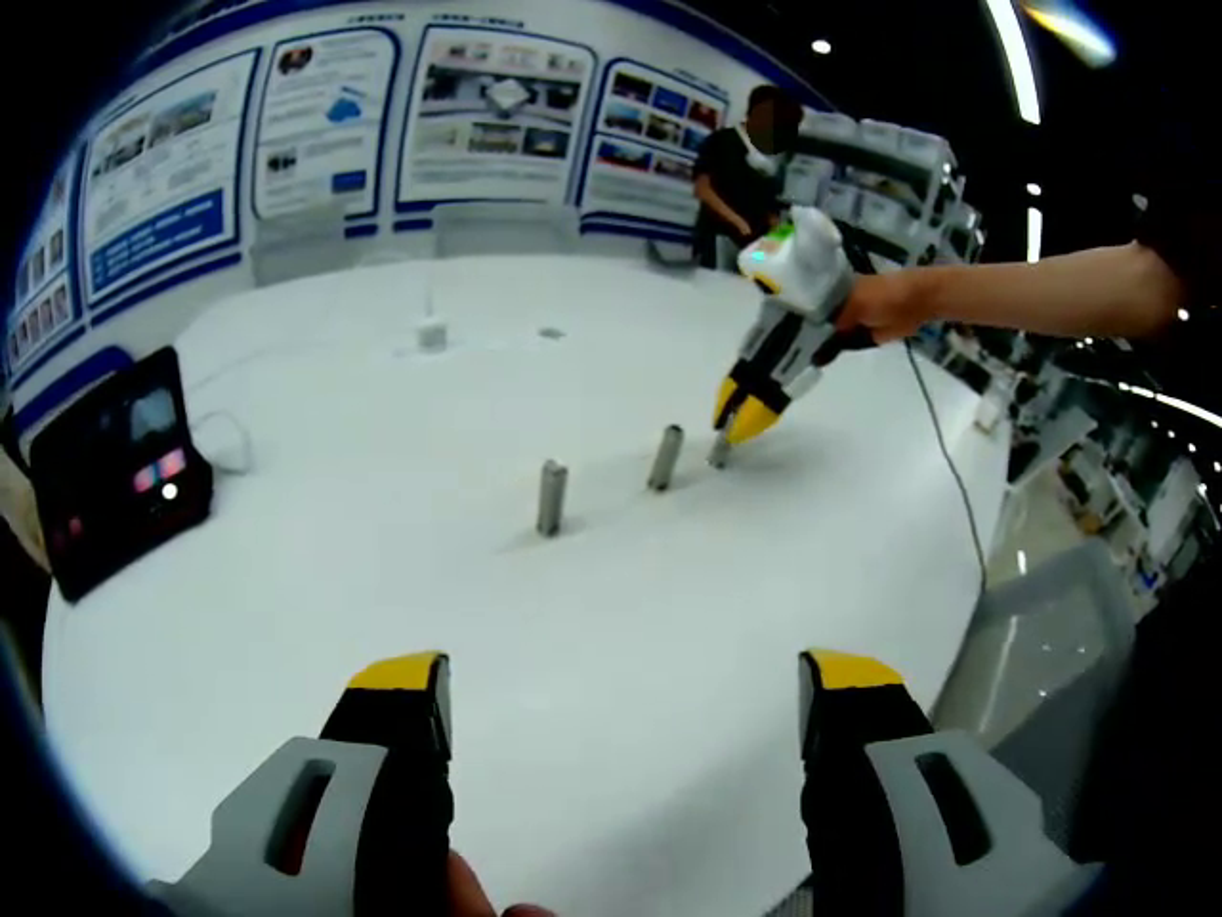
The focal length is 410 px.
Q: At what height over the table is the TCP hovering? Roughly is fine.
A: 0.09 m
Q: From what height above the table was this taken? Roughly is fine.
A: 0.21 m
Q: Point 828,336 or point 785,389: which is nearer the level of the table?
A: Point 785,389
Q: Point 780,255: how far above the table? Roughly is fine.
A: 0.19 m
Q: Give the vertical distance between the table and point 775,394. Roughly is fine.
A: 0.09 m
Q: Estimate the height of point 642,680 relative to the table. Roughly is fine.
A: 0.00 m
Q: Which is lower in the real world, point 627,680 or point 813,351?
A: Point 627,680
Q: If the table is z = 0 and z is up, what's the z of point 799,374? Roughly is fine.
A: 0.11 m
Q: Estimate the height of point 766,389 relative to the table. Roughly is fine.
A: 0.09 m
